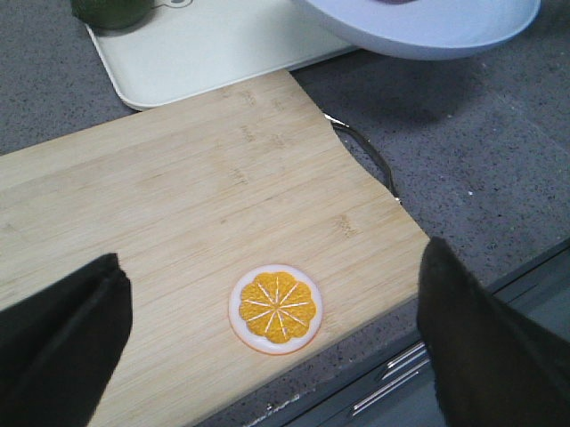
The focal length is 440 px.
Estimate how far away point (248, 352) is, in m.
0.26
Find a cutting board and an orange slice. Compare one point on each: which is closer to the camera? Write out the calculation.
Cutting board: pixel (208, 187), depth ≈ 32.9 cm
Orange slice: pixel (276, 304), depth ≈ 27.3 cm
Compare the depths: 27.3 < 32.9
Answer: orange slice
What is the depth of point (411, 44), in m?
0.30
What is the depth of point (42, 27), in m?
0.47
